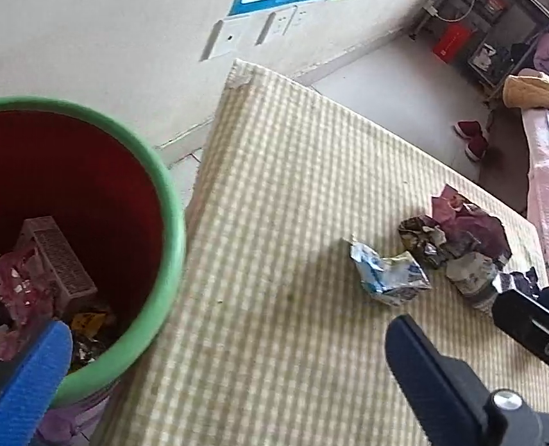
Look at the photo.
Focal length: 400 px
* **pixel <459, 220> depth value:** 15 in
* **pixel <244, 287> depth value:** 12 in
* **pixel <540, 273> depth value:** 20 in
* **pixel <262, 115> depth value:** 16 in
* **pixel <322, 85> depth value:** 54 in
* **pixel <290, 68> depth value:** 43 in
